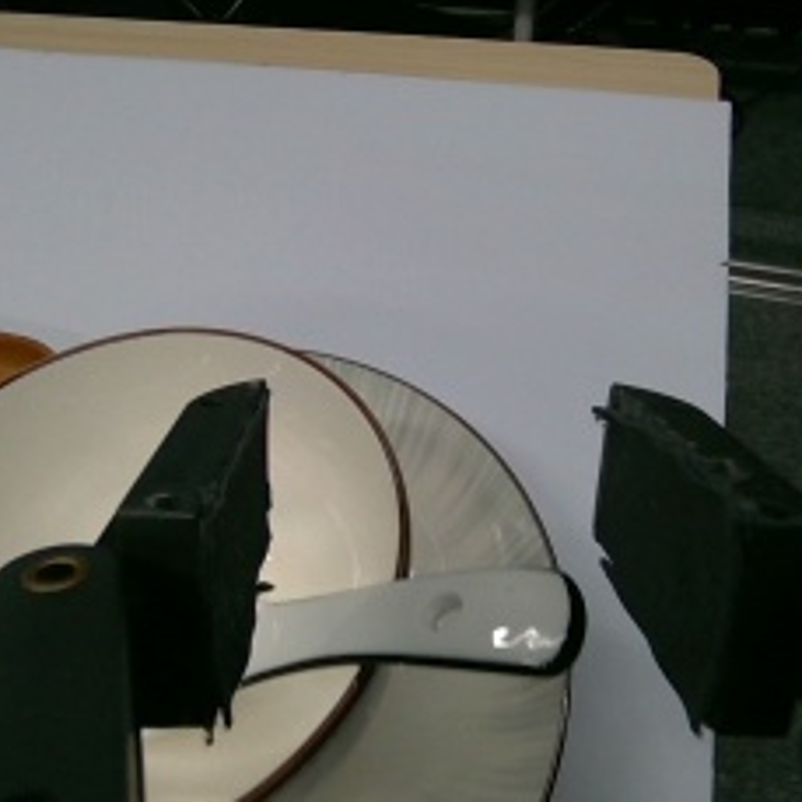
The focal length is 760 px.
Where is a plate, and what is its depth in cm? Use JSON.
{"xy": [12, 485], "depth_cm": 17.6}
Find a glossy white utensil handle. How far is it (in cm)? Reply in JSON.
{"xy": [499, 618], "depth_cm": 12.1}
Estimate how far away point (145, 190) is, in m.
0.358
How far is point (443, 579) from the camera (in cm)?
12.7
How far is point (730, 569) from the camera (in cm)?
7.0
